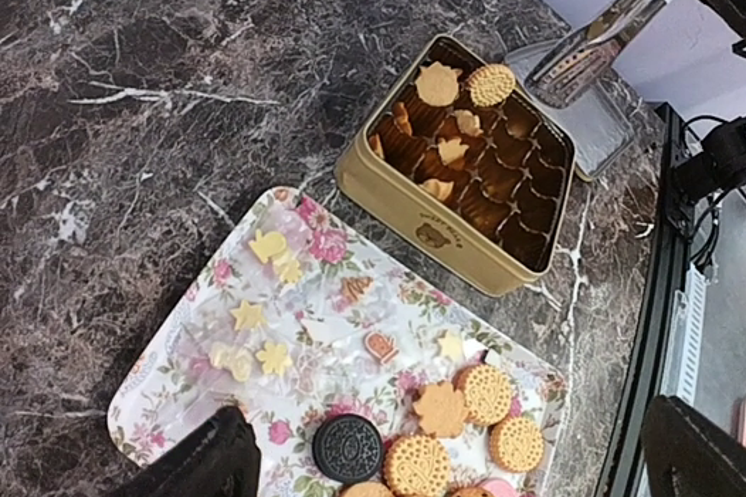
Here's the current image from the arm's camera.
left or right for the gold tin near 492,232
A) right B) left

A) right

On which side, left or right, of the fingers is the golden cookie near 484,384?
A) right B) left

A) right

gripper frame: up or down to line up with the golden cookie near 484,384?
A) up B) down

B) down

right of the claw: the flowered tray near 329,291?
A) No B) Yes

A) No

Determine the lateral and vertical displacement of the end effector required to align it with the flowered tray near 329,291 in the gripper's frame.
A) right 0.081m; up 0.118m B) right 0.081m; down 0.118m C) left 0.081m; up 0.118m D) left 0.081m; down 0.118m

D) left 0.081m; down 0.118m

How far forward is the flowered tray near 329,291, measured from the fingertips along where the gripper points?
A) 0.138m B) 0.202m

B) 0.202m

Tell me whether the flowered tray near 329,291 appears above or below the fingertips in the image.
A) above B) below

A) above

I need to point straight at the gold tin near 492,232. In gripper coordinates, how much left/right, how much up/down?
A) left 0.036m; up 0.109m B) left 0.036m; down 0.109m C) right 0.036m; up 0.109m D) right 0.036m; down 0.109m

D) right 0.036m; down 0.109m

